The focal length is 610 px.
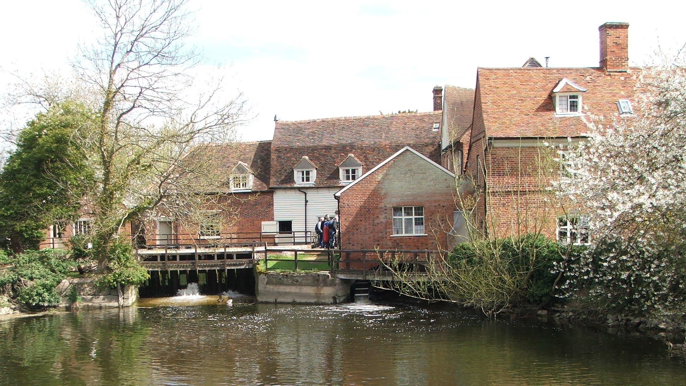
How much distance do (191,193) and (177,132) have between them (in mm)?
2278

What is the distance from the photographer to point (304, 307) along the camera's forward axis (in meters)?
22.0

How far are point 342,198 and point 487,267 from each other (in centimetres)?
747

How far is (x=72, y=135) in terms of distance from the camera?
22516mm

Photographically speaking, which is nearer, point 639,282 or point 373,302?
point 639,282

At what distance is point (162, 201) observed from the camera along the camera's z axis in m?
22.6

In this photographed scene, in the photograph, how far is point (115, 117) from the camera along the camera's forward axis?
22672 millimetres

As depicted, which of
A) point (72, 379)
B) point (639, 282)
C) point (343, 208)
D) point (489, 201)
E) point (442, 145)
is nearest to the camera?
point (72, 379)

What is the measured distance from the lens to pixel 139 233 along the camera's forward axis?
25.0 m

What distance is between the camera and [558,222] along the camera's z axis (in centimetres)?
1892

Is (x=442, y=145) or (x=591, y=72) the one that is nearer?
(x=591, y=72)

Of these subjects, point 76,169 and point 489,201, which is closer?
point 489,201

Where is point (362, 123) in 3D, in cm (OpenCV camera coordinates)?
(120, -417, 3659)

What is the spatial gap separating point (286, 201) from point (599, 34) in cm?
1773

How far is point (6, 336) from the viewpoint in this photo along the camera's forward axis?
1731 cm

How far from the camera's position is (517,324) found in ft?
57.5

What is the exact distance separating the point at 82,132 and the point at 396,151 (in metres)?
17.4

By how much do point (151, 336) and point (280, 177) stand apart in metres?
17.8

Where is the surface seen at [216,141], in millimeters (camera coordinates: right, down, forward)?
(-4612, -1892, 22281)

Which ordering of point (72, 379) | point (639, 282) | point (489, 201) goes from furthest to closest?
point (489, 201) → point (639, 282) → point (72, 379)

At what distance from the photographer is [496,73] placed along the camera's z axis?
24484mm

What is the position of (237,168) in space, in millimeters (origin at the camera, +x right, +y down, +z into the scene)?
(-5935, -1410, 34438)

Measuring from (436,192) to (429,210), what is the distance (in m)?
0.73
